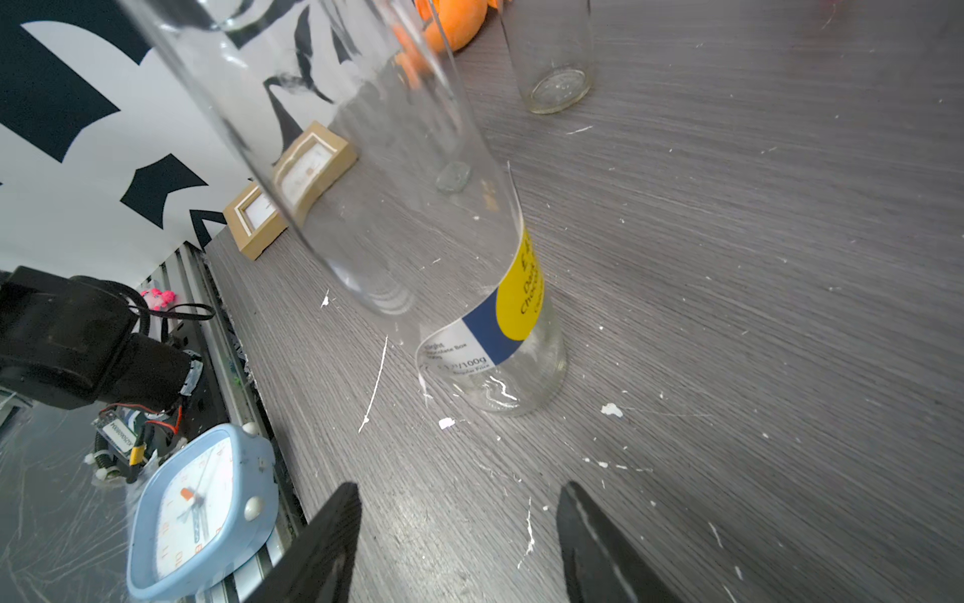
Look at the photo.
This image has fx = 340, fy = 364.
Work out how far the yellow label at (523,283) is from the camera's viewpoint.
=> ~13.4 cm.
For alignment with the yellow label at (523,283), how should the TCP move sideways and vertically in the tool frame?
=> 2.2 cm to the right and 3.5 cm up.
